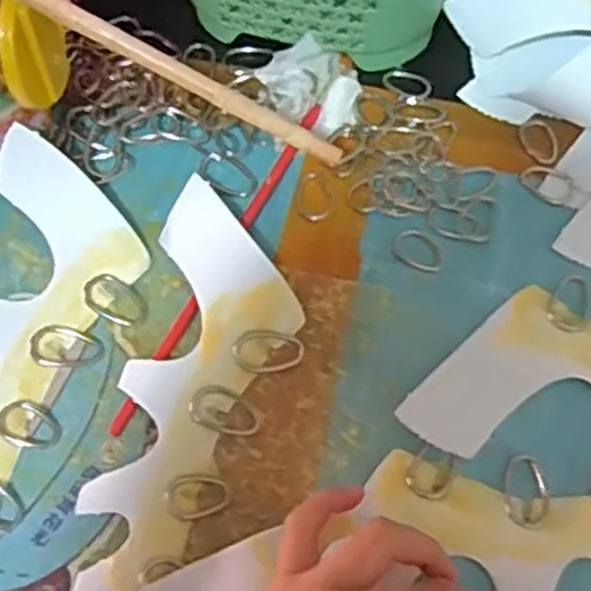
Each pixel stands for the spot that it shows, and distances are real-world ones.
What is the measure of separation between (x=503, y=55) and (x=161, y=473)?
29.2 centimetres

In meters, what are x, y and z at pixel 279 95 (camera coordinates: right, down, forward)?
(-0.008, -0.105, 0.412)

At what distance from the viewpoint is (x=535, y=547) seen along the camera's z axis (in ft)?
1.124

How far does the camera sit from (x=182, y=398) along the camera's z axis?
37.4cm

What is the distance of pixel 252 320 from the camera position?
1.266ft

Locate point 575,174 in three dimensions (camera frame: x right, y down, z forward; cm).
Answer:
(15.2, -6.6, 41.9)

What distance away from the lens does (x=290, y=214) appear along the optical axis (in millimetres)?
424

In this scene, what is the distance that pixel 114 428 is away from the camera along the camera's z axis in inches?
14.88

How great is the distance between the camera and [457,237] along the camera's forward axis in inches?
16.07

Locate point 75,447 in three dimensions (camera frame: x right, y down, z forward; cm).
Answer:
(-10.5, 7.3, 38.0)

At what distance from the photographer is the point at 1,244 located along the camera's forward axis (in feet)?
1.392

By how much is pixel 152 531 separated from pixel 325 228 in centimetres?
17.5

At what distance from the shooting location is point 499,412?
367 millimetres

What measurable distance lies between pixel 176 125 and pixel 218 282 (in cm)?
11.5

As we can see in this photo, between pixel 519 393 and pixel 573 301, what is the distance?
0.189ft

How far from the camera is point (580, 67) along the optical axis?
411mm

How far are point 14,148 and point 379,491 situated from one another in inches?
10.05
